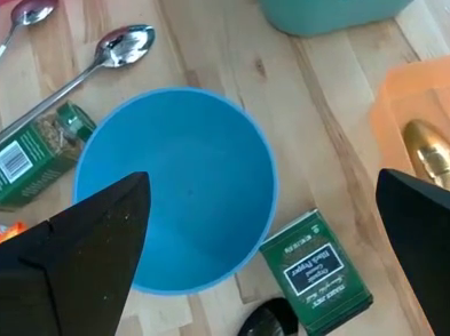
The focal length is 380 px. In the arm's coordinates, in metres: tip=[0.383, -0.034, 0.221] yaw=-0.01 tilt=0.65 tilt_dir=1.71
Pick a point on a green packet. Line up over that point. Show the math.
Green packet: pixel (314, 272)
Where the gripper would land: (277, 222)
Offset right in the image ≈ 0.027 m
Offset up in the image ≈ -0.039 m
Image right, in the arm's axes = (cos(yaw), sin(yaw)) = (cos(-0.01), sin(-0.01)) = (1.000, -0.010)
Image up, in the arm's axes = (-sin(yaw), cos(yaw)) = (0.010, 1.000)
Move = offset right · image right + offset up · image up = 0.027 · (1.000, -0.010) + (-0.039) · (0.010, 1.000) = (0.027, -0.039) m
Target = tip + move = (0.383, -0.034) + (0.027, -0.039) = (0.410, -0.073) m
Length of the move = √(0.027² + (-0.039)²) = 0.047 m
Lined up before the move (within 0.02 m)? 0.047 ≥ 0.02, so no
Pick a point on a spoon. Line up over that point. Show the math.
Spoon: pixel (34, 8)
Where the gripper would land: (277, 222)
Offset right in the image ≈ -0.244 m
Offset up in the image ≈ 0.214 m
Image right, in the arm's axes = (cos(yaw), sin(yaw)) = (cos(-0.01), sin(-0.01)) = (1.000, -0.010)
Image up, in the arm's axes = (-sin(yaw), cos(yaw)) = (0.010, 1.000)
Move = offset right · image right + offset up · image up = -0.244 · (1.000, -0.010) + 0.214 · (0.010, 1.000) = (-0.242, 0.216) m
Target = tip + move = (0.383, -0.034) + (-0.242, 0.216) = (0.141, 0.182) m
Length of the move = √((-0.242)² + 0.216²) = 0.324 m
Lined up before the move (within 0.02 m)? 0.324 ≥ 0.02, so no
